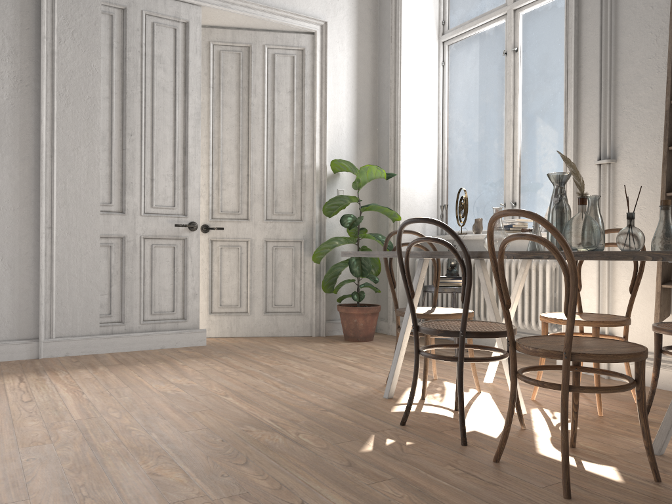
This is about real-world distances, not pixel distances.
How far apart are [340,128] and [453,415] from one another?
135 inches

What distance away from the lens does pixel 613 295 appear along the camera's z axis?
11.9 feet

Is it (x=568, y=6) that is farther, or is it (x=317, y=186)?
(x=317, y=186)

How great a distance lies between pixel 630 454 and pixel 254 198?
12.6ft

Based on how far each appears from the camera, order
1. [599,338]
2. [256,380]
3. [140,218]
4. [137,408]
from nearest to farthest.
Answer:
[599,338] → [137,408] → [256,380] → [140,218]

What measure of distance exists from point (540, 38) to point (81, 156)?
3.72 meters

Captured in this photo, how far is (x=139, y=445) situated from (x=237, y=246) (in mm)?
3118

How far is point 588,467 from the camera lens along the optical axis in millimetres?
2100

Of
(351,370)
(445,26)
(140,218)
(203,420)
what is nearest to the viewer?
(203,420)

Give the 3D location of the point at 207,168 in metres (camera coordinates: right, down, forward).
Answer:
(-1.16, -0.79, 5.25)

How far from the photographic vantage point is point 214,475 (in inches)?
78.7

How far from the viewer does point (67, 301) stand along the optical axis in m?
4.29

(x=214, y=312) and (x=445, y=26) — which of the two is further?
(x=445, y=26)

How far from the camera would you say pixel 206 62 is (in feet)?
17.2

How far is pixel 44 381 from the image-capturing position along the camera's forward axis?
3.43 meters

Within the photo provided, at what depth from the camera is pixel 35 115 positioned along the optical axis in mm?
4177

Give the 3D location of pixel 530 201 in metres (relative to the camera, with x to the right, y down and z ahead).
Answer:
(1.60, -0.46, 4.80)

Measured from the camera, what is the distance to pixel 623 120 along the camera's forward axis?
141 inches

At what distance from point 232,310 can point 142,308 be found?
932 millimetres

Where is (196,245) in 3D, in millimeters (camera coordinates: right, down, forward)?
(-1157, -99, 4827)

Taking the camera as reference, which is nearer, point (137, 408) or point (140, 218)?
point (137, 408)

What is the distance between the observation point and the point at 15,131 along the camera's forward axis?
13.5 ft

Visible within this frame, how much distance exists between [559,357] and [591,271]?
6.81 ft
